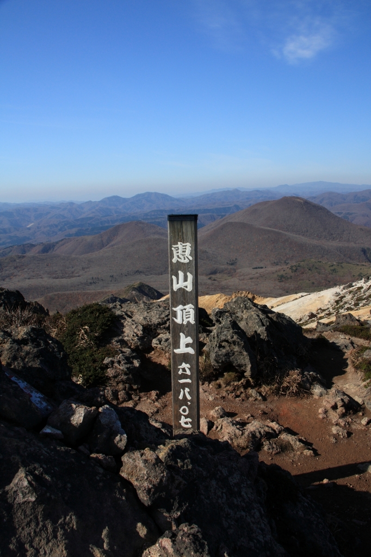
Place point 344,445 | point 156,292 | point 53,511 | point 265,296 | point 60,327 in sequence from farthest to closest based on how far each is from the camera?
point 265,296 → point 156,292 → point 60,327 → point 344,445 → point 53,511

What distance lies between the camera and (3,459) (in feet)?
9.23

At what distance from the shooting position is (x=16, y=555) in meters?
2.47

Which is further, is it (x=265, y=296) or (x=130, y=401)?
(x=265, y=296)

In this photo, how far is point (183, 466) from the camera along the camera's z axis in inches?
138

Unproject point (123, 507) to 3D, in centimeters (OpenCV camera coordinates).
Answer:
(-52, 193, 301)

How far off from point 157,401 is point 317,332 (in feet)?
22.8

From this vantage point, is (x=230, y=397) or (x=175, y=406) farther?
(x=230, y=397)

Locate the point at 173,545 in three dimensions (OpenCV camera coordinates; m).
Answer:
(-0.09, 2.14, 2.87)

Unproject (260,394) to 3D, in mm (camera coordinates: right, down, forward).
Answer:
(1710, 2643, 8188)

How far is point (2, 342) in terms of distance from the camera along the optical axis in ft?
17.6

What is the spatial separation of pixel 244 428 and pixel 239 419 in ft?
2.02

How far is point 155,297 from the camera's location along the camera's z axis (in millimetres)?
51031

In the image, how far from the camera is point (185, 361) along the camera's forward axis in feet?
17.5

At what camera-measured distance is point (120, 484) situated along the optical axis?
10.3 ft

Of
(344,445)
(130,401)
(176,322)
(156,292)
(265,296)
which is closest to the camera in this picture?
(176,322)

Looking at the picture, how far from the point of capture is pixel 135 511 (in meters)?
3.05

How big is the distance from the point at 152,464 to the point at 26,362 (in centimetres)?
255

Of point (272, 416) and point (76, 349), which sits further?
point (76, 349)

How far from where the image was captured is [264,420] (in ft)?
24.1

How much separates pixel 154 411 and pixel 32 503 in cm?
514

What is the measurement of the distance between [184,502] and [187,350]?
2.26m

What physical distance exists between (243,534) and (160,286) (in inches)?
3005
